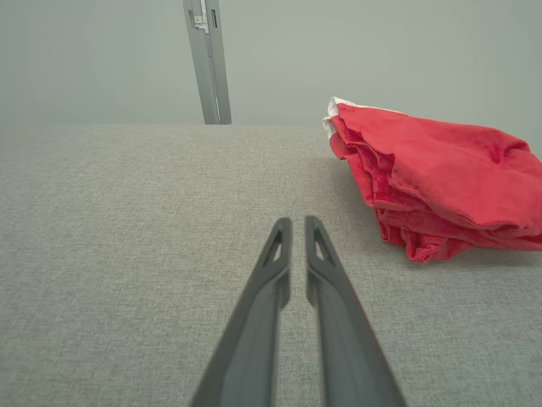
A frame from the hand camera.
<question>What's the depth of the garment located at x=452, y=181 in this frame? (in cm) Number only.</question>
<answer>18.4</answer>
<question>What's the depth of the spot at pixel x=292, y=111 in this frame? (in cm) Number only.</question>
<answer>70.0</answer>
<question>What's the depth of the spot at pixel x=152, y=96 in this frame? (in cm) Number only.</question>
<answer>67.9</answer>
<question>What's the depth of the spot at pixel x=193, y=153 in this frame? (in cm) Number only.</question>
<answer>34.2</answer>
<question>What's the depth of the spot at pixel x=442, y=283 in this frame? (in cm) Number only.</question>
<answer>19.5</answer>
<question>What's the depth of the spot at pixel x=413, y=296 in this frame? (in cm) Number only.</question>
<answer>18.8</answer>
